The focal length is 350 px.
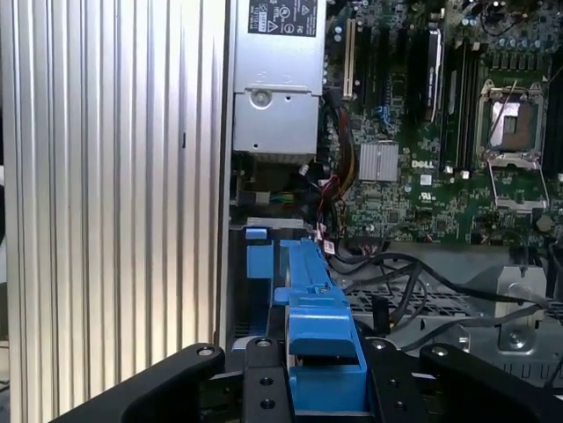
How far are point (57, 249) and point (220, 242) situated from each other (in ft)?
0.98

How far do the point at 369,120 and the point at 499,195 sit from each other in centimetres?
18.3

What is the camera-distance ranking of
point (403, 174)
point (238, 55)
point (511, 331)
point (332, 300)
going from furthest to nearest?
point (403, 174) → point (511, 331) → point (238, 55) → point (332, 300)

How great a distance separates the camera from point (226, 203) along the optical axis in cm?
26.3

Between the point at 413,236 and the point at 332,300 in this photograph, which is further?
the point at 413,236

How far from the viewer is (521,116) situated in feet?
1.33

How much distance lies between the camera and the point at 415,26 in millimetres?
391

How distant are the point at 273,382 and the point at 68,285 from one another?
45.7 centimetres

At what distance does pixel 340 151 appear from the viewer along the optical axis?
0.34m

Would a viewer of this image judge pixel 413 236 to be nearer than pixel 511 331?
No

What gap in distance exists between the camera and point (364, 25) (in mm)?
396

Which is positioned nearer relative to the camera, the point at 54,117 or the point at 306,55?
the point at 306,55

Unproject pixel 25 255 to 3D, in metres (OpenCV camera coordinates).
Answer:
(-0.333, 0.054, 0.440)

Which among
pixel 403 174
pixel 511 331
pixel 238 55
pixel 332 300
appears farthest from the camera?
pixel 403 174

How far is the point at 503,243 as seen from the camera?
42.0 cm

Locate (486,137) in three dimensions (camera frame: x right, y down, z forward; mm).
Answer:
(242, -91, 406)

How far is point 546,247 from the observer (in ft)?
1.39

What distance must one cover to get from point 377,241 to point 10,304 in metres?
0.48

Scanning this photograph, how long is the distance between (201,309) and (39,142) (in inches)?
11.61

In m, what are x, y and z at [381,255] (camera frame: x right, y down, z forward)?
(0.120, 0.051, 0.420)

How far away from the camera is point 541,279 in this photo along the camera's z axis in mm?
337

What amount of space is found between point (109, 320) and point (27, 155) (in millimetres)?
233

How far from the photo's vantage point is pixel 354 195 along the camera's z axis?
412 mm
